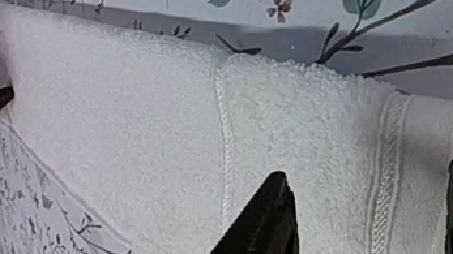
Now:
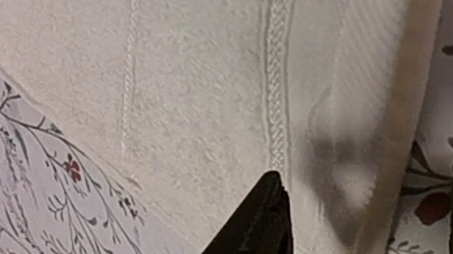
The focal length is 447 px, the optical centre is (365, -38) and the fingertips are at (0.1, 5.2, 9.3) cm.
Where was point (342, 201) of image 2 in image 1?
out of view
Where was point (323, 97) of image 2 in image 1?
out of view
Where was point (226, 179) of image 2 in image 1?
out of view
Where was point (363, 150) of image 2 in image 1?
out of view
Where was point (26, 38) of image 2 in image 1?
[111, 182]
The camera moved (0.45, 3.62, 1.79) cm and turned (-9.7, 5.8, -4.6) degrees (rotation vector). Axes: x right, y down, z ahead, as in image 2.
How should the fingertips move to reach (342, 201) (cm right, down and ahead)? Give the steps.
Same point in image 1: out of view, so can't triangulate
Depth by eye ≈ 9.8 cm
Right of the camera ≈ -0.5 cm
Down from the camera ≈ 5.8 cm
From the fingertips = (right, down, depth) - fingertips = (-0.5, 5.8, 9.8) - (0.1, 5.2, 9.3) = (-0.6, 0.6, 0.5) cm
If I closed now, would that point be between the fingertips? yes
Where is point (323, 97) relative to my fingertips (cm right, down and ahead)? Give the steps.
Same point in image 1: out of view, so can't triangulate
Depth by eye ≈ 9.9 cm
Right of the camera = (x - centre x) · depth / focal length = (323 - 365) · 9.9 / 447 = -0.9 cm
Down from the camera = (y - centre y) · depth / focal length = (97 - (-38)) · 9.9 / 447 = 3.0 cm
From the fingertips = (right, down, depth) - fingertips = (-0.9, 3.0, 9.9) - (0.1, 5.2, 9.3) = (-1.0, -2.2, 0.6) cm
If I closed now, would that point be between the fingertips? maybe
